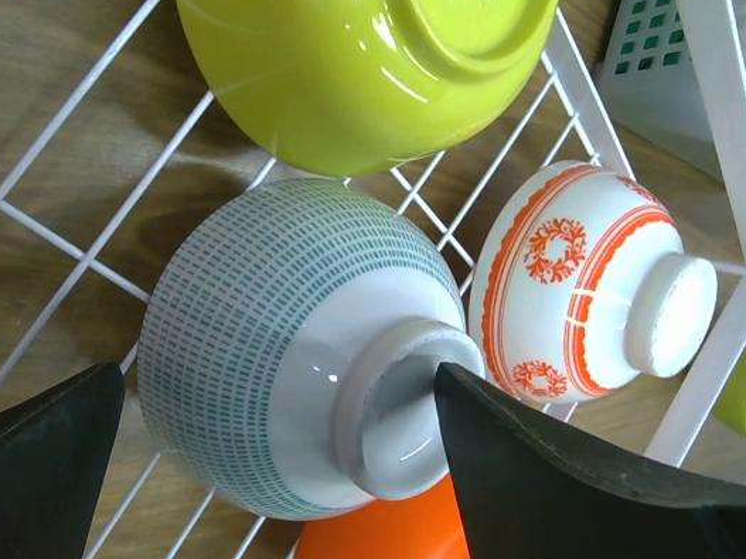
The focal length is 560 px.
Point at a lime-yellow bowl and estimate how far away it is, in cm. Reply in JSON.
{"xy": [357, 64], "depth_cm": 12.6}
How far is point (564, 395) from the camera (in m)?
0.235
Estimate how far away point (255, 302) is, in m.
0.138
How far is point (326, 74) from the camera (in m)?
0.129
